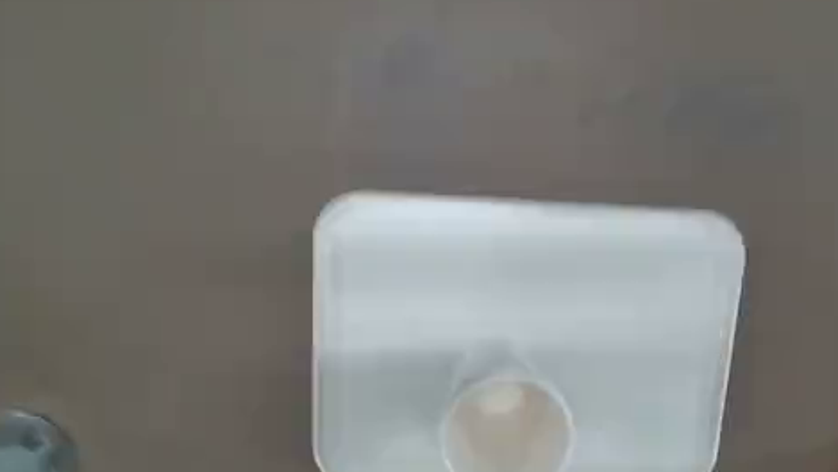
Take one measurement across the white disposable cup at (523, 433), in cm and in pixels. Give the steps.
Physical size ≈ 9.3 cm
Opposite edges: (448, 409), (570, 449)
Apparent size = √((570 - 448)² + (449 - 409)²) = 128 px
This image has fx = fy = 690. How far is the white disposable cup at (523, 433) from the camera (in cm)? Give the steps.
Distance from the camera = focal length × physical size / apparent size = 690 × 9.3 / 128 = 50.1 cm
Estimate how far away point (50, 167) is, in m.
0.45
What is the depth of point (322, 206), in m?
0.47
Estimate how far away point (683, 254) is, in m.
0.49
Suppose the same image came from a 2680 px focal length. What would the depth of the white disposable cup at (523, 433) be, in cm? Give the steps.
Distance from the camera = focal length × physical size / apparent size = 2680 × 9.3 / 128 = 194.7 cm
